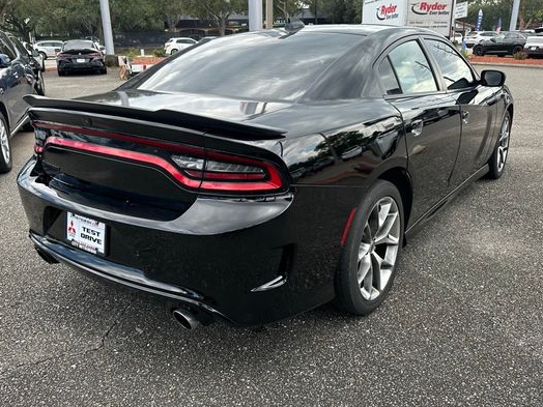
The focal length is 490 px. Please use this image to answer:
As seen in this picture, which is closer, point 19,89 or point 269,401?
point 269,401

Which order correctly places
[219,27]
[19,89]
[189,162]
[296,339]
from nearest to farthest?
[189,162]
[296,339]
[19,89]
[219,27]

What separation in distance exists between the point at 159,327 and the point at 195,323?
62 centimetres

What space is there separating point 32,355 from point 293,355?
1288mm

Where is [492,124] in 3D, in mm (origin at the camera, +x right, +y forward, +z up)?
(1983, 4464, 706)

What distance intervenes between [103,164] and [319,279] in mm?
1119

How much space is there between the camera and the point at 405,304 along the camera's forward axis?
288 centimetres

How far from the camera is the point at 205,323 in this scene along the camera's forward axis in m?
2.11

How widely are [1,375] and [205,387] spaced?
96cm

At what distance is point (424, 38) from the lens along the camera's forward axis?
11.5 ft

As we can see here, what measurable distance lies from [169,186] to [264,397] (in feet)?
3.30

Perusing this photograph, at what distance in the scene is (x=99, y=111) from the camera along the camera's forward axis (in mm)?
2206

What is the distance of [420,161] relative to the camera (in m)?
2.99

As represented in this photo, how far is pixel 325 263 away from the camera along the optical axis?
7.46 feet

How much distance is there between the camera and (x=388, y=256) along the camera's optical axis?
289cm

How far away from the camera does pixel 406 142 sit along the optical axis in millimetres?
2772

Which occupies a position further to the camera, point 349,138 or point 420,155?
point 420,155

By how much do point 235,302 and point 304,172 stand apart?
615 millimetres

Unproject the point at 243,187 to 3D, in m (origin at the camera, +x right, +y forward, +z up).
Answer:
(-0.11, 1.97, 0.06)

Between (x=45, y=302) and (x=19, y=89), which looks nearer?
(x=45, y=302)

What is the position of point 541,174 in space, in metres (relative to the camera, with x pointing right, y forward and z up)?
(2.96, 5.46, 0.32)

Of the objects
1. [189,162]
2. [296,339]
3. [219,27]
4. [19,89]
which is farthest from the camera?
[219,27]

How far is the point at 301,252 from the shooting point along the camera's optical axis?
212cm
